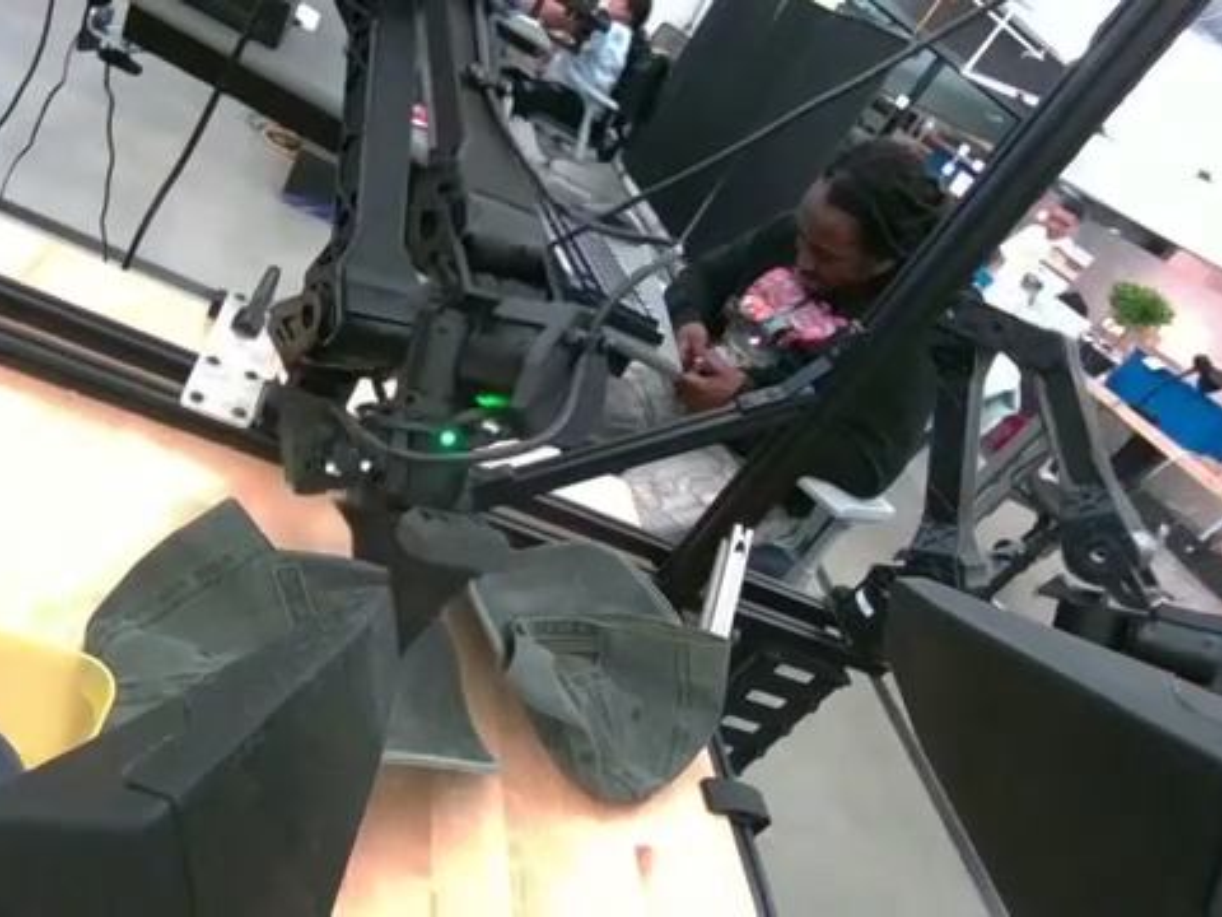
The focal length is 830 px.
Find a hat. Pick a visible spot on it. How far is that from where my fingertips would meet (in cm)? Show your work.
Where the fingertips would meet: at (633, 611), depth: about 11.0 cm
Hat: at (614, 673), depth: about 62.4 cm
Forward = object depth - fingertip depth = 62.4 - 11.0 = 51.4 cm
Right of the fingertips: about 3.4 cm
Down from the fingertips: about 13.7 cm
Straight-line distance = sqrt(forward^2 + right^2 + down^2) = sqrt(51.4^2 + 3.4^2 + 13.7^2) = 53.3 cm
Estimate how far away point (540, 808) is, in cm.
51.1
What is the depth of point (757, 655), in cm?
81.7
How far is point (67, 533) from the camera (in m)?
0.481
